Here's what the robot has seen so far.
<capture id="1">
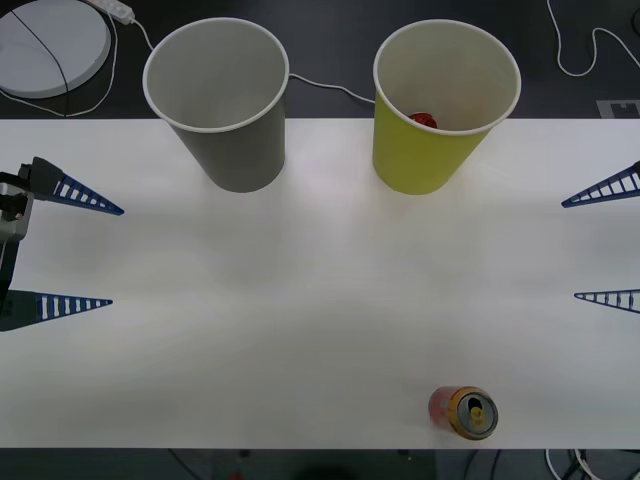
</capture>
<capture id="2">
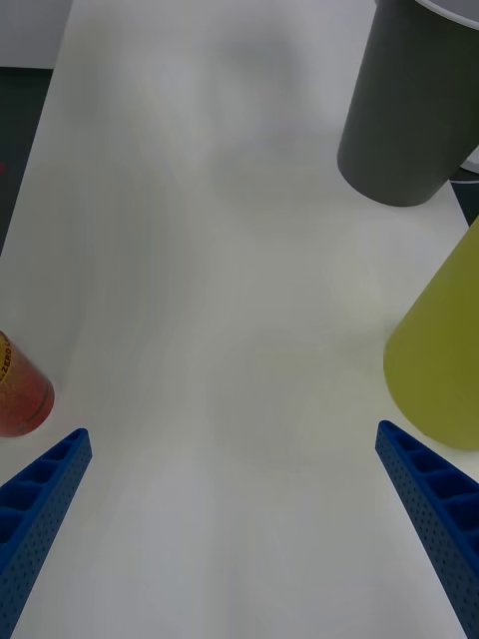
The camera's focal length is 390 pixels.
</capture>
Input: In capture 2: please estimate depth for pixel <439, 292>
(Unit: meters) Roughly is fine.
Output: Approximately 0.32 m.
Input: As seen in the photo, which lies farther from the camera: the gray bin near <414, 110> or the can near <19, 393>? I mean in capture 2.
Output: The gray bin.
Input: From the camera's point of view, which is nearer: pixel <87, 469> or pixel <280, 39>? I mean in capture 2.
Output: Pixel <87, 469>.
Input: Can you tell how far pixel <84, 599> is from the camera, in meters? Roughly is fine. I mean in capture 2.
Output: Approximately 0.31 m.
